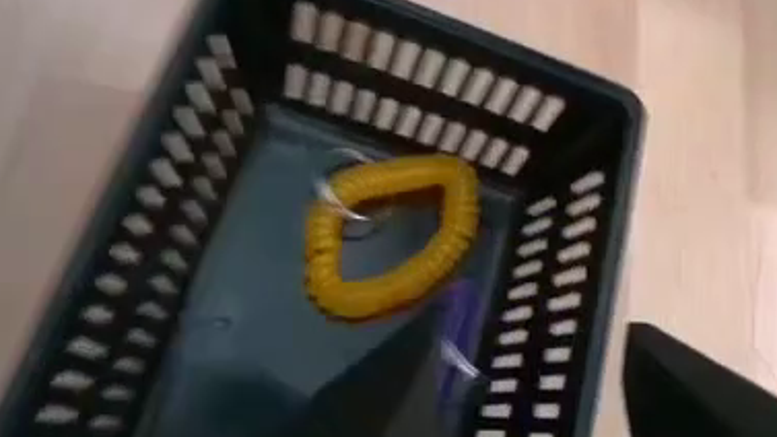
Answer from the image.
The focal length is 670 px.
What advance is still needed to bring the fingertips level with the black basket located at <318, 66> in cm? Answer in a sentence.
Only counting the approach direction, the black basket located at <318, 66> is forward of the fingertip plane by 9.0 centimetres.

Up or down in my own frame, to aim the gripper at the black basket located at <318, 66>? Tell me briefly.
It's up in the gripper's frame.

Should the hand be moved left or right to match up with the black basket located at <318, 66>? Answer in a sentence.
To grasp the black basket located at <318, 66>, the jaws have to slide left.

